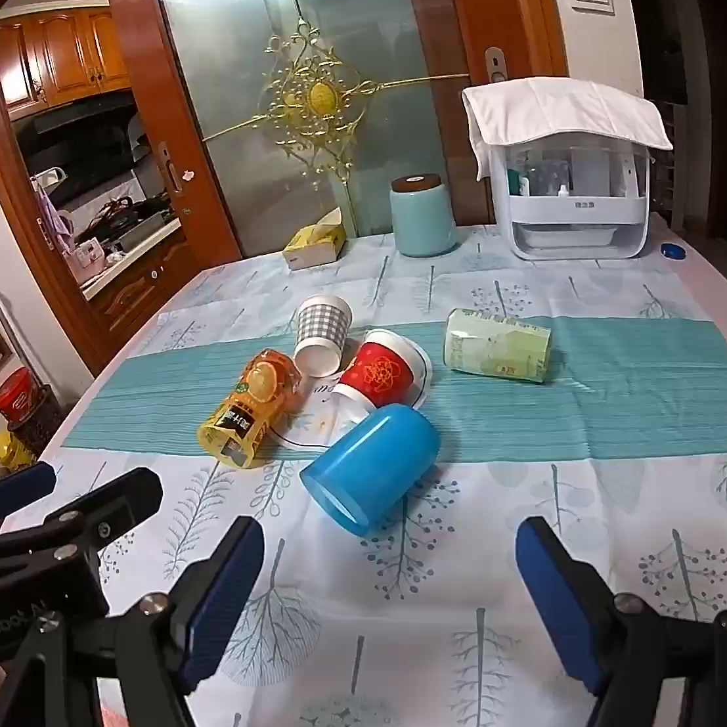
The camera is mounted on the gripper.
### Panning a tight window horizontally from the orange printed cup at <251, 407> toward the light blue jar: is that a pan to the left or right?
Right

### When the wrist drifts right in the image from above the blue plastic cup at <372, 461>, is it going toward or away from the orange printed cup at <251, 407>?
Away from

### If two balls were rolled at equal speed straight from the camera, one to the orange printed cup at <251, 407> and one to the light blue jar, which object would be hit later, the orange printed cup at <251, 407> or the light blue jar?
The light blue jar

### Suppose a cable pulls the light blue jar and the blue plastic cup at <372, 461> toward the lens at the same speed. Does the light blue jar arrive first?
No

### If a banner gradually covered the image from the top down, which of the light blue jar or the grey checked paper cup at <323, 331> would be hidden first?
The light blue jar

